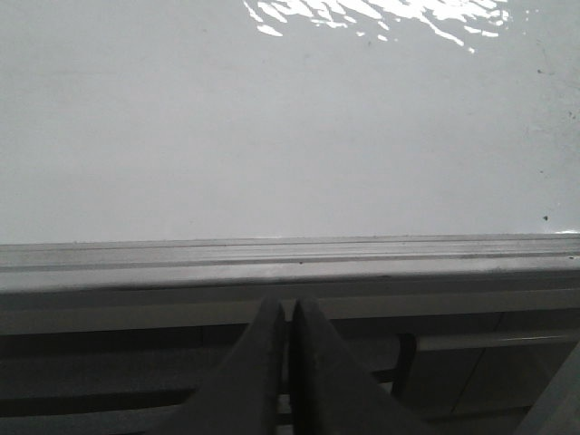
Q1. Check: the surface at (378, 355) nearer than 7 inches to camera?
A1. no

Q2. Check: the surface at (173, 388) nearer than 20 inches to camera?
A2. yes

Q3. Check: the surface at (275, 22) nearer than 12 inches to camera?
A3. yes

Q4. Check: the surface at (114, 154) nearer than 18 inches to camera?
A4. yes

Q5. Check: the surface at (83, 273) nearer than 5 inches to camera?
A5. no

